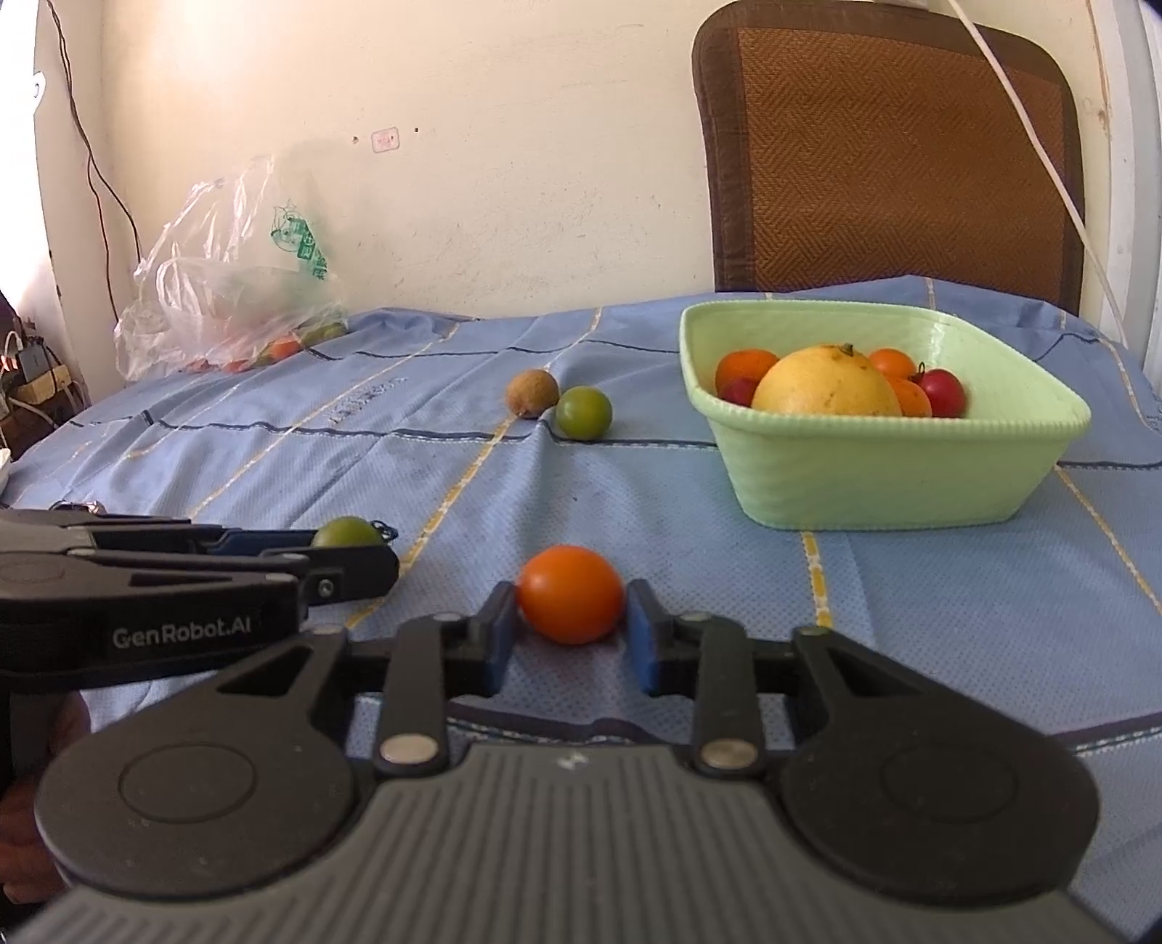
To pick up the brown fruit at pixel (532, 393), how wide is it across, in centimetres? 3.0 cm.
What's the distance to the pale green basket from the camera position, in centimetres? 16.3 cm.
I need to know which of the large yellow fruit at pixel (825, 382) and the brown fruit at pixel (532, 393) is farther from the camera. The brown fruit.
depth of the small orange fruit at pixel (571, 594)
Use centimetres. 13.6 cm.
